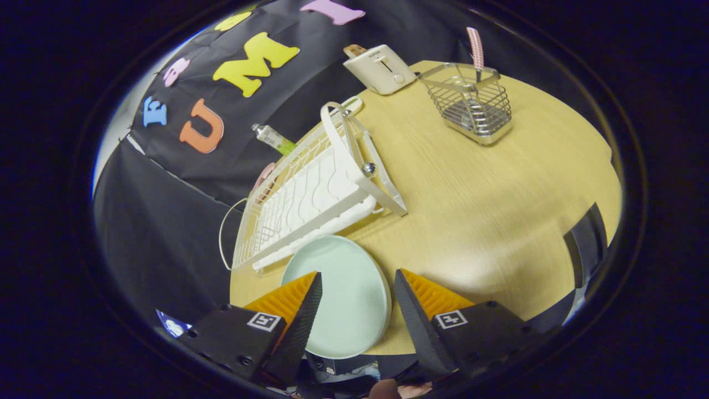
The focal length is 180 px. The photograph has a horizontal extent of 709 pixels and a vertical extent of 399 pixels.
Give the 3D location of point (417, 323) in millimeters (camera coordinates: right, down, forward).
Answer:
(32, 75, 72)

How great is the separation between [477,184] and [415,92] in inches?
15.62

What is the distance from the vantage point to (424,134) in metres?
0.257

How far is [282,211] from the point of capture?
0.407 meters

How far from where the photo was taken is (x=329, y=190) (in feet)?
1.057

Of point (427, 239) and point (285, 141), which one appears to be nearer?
point (427, 239)

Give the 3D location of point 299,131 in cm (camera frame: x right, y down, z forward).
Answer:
(-29.0, -40.3, 76.4)

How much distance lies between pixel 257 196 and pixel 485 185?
0.540 m

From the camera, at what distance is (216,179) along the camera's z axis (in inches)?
33.06

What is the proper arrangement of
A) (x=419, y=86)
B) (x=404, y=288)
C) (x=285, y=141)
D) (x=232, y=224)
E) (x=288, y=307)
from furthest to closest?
1. (x=232, y=224)
2. (x=285, y=141)
3. (x=419, y=86)
4. (x=404, y=288)
5. (x=288, y=307)

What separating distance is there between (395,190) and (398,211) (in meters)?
0.035

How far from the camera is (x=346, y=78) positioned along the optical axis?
577 millimetres

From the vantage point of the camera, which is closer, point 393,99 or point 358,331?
point 358,331

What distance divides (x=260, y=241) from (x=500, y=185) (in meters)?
0.495

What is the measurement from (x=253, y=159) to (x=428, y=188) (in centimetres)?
95.8

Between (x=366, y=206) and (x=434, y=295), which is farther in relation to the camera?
(x=366, y=206)

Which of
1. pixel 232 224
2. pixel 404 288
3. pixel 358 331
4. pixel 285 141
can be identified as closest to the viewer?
pixel 404 288

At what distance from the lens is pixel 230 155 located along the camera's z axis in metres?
0.769

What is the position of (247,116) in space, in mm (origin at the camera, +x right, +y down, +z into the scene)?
(-544, -485, 634)

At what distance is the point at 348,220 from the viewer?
19.6 cm

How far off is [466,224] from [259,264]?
0.379 meters

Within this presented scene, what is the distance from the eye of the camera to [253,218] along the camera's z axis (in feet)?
1.858

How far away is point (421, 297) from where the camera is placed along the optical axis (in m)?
0.094
